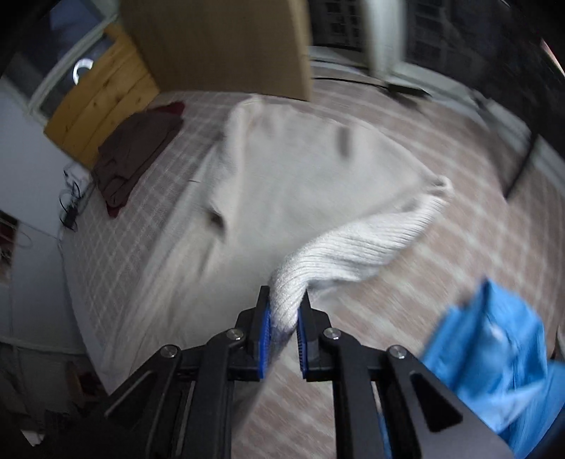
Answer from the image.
The surface at [390, 226] sits 5 inches from the camera.
The surface at [129, 246] lies at roughly 10 inches from the camera.
In this image, the depth of the surface at [180, 76] is roughly 14 inches.
The segment joining the surface at [361, 64] and the surface at [129, 246] has a length of 18 inches.
The distance separating the surface at [135, 293] and the surface at [220, 286] is roughly 6 inches.
The surface at [390, 226] and the surface at [180, 76] sit about 20 inches from each other.
